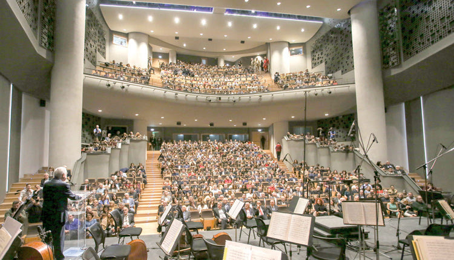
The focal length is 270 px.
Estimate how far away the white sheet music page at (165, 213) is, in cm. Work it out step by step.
Edge pixels: (170, 204), (159, 224)
Real size ≈ 41.0 cm
Size in the image = √((170 - 159)² + (224 - 204)²) = 23 px
Distance from the camera = focal length × real size / size in the image = 270 × 41.0 / 23 = 481.3 cm
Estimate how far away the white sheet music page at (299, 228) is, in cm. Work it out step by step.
Edge pixels: (303, 215), (299, 244)
Real size ≈ 34.4 cm
Size in the image = √((303 - 299)² + (244 - 215)²) = 29 px
Distance from the camera = focal length × real size / size in the image = 270 × 34.4 / 29 = 320.3 cm
